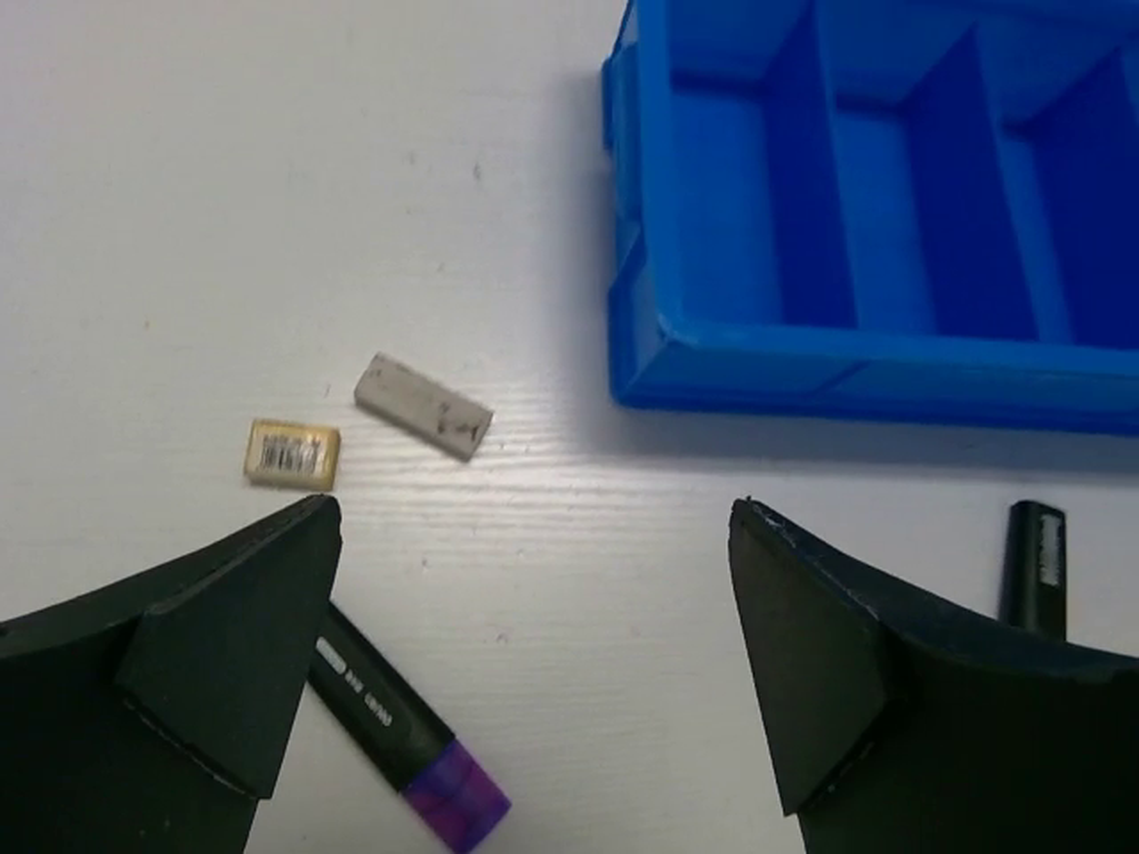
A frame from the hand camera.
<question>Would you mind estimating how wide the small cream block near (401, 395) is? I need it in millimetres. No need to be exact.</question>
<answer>23 mm.</answer>
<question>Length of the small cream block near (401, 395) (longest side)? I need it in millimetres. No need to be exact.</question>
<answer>54 mm.</answer>
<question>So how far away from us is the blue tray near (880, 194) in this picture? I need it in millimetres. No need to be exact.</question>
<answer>361 mm.</answer>
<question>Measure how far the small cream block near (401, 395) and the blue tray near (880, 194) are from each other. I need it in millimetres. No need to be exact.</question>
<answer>267 mm.</answer>
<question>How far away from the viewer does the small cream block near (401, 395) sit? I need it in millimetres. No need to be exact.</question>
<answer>285 mm.</answer>
